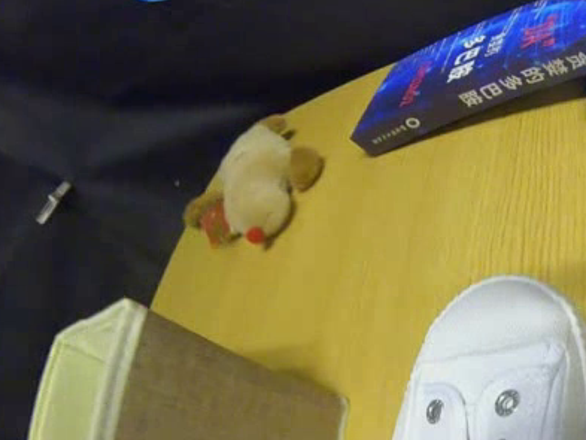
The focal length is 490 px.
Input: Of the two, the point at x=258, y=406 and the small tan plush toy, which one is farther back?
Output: the small tan plush toy
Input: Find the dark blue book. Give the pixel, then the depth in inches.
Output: x=483, y=67, 16 inches
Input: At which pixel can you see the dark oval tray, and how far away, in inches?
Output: The camera can't see the dark oval tray from here.
